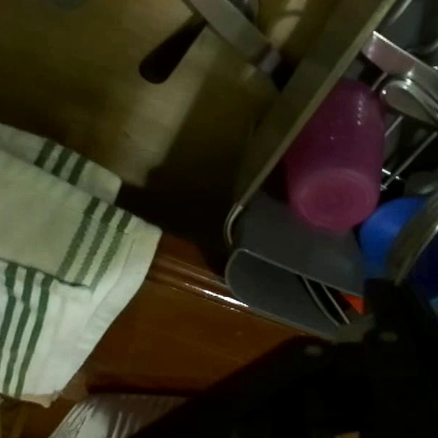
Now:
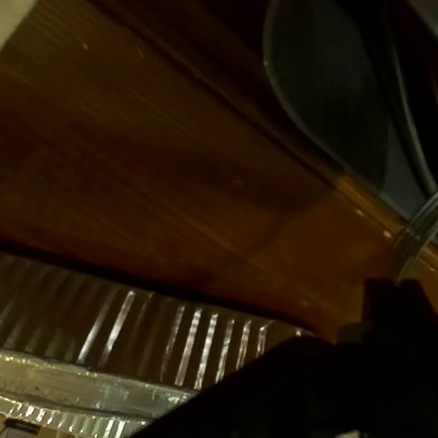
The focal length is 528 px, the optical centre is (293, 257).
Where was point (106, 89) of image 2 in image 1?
[168, 306]
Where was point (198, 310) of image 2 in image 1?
hidden
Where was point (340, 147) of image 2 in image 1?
[276, 310]
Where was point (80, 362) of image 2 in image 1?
out of view
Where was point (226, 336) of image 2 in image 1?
hidden
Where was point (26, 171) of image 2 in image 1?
[136, 349]
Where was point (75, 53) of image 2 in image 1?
[152, 296]
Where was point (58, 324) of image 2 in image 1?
hidden
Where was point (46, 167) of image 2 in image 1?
[145, 344]
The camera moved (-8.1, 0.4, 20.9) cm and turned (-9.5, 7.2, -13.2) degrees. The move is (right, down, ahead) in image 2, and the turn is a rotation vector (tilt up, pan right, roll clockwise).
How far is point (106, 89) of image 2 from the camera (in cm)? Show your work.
In image 1: (168, 306)
Lens distortion: small
With the camera's turn undone = (168, 306) rotated by (9.5, -7.2, 13.2) degrees = (97, 180)
Parallax in y = 180 − 89 = 91 px
Pixels from centre = 180 − 257 = -77 px
Depth = (focal length × move down − pixels from centre × move ahead) ÷ parallax = (528 × 0.4 − (-77) × 20.9) ÷ 91 = (211.2 − (-1609.3)) ÷ 91 = 1820.5 ÷ 91 = 20.0 cm
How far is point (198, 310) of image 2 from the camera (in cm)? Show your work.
In image 1: hidden, so can't triangulate
Depth ≈ 30.0 cm
